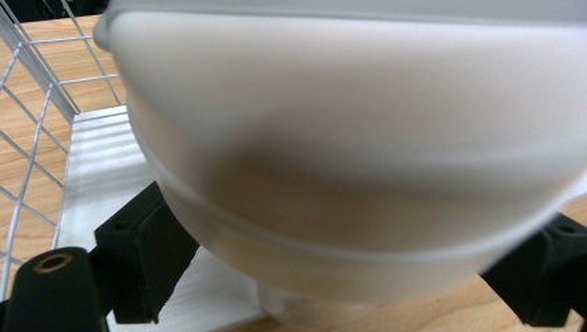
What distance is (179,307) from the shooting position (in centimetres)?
12.6

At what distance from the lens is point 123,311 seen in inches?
2.79

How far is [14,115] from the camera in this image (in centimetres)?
21.0

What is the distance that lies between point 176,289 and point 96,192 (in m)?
0.072

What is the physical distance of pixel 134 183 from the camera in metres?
0.162

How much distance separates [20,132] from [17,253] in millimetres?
94

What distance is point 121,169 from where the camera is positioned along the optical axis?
0.167 m

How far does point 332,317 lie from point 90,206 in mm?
132

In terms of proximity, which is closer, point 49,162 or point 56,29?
point 49,162

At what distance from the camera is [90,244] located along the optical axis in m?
0.141

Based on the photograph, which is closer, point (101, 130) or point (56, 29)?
point (101, 130)

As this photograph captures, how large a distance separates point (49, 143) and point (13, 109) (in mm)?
49

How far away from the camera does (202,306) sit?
0.126 meters

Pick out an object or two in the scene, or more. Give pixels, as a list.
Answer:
- white bowl [346,139]

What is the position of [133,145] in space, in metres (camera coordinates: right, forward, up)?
(-0.095, 0.178, 0.012)

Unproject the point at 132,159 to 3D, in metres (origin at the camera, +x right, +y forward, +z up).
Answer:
(-0.093, 0.172, 0.004)

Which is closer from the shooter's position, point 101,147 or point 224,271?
point 224,271

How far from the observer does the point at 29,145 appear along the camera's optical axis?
0.195 metres
